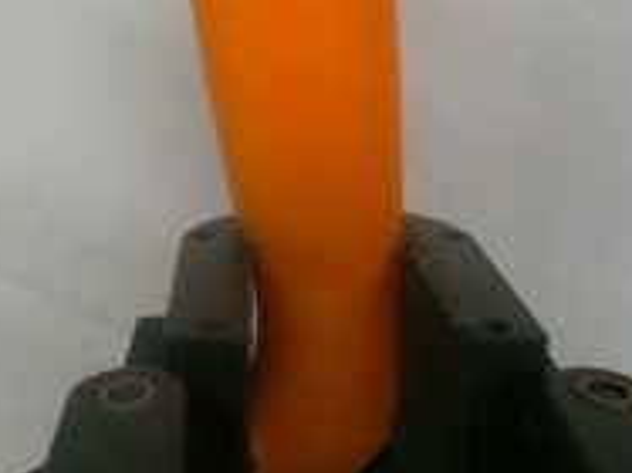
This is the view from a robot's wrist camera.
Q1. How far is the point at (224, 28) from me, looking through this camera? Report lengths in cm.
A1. 8.6 cm

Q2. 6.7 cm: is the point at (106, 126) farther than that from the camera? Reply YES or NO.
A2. YES

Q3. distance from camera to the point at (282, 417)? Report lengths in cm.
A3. 10.6 cm

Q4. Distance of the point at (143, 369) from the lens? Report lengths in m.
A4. 0.074 m

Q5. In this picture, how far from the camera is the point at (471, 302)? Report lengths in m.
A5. 0.083 m

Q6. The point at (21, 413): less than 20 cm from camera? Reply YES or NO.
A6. YES

